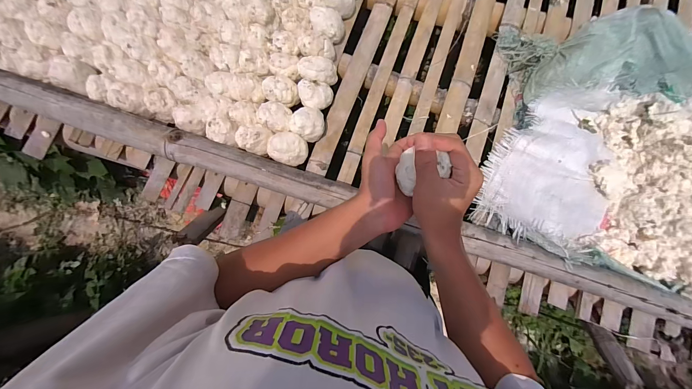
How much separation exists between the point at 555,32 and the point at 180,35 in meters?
0.871

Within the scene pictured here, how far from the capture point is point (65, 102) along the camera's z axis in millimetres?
549

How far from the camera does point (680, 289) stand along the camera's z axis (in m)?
0.559

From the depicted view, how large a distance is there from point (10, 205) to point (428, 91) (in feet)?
5.843

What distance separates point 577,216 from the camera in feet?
2.100

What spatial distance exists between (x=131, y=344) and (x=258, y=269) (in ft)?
0.529

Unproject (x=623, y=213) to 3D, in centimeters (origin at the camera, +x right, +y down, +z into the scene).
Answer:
(57.7, 3.9, 62.3)

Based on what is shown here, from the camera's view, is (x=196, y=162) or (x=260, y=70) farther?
(x=260, y=70)

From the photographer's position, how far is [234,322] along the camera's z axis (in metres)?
0.214

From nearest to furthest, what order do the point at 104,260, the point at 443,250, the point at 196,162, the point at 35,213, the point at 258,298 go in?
the point at 258,298, the point at 443,250, the point at 196,162, the point at 104,260, the point at 35,213

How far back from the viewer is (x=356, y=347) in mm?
208

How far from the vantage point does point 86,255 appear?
3.789ft

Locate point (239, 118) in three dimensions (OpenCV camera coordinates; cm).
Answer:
(-21.5, -15.3, 60.4)

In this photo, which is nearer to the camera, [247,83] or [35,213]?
[247,83]

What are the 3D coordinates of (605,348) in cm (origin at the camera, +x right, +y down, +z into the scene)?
(49.6, 29.4, 57.3)

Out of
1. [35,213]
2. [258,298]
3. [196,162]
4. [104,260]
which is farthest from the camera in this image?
[35,213]

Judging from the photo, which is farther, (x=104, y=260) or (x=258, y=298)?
(x=104, y=260)

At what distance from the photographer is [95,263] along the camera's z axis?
1.155 meters

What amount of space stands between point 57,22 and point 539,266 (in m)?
1.075

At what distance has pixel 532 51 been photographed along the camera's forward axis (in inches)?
26.96

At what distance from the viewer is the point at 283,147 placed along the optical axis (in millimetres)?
589

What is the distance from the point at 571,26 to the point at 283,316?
94.7cm

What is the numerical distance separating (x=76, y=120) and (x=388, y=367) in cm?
68.4
